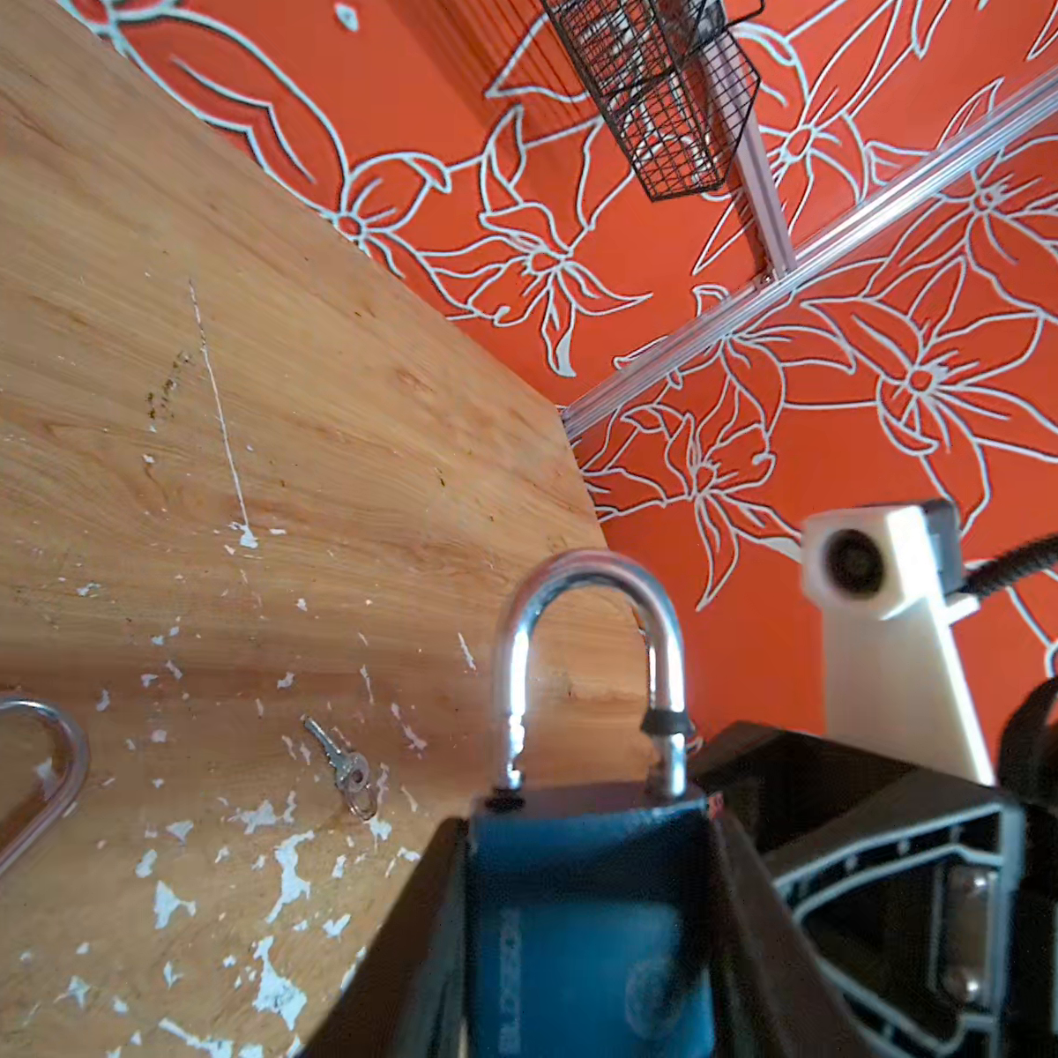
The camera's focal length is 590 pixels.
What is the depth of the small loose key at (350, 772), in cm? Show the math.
True size ~ 4.7 cm
Edge pixels: (329, 732), (374, 817)
Size in the image = sqrt((374 - 329)**2 + (817 - 732)**2) = 96 px
Depth = focal length * true size / size in the image = 590 * 4.7 / 96 = 28.9 cm
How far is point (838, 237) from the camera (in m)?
0.850
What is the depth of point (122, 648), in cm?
24.4
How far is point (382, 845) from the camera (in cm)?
30.3
